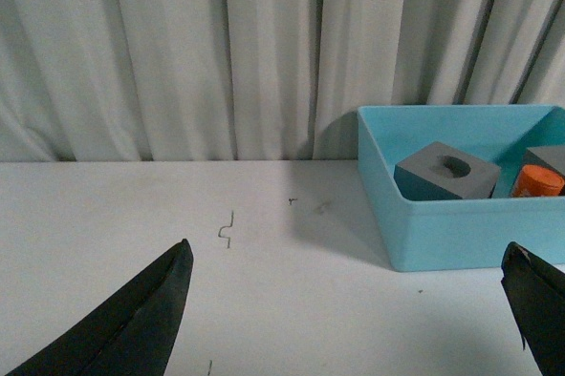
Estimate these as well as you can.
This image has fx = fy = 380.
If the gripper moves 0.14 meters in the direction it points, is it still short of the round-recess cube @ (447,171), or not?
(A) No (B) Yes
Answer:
B
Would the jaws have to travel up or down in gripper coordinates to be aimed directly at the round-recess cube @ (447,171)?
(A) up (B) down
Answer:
B
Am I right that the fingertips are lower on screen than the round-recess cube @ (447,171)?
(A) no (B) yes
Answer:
B
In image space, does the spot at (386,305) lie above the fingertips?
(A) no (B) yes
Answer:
A
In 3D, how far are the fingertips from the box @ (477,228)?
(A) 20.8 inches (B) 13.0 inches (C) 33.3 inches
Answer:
B
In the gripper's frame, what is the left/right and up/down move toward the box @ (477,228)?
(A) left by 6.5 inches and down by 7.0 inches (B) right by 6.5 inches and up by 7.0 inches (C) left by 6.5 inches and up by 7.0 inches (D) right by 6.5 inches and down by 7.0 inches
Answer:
D
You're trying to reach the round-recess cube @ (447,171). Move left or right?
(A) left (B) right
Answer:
B
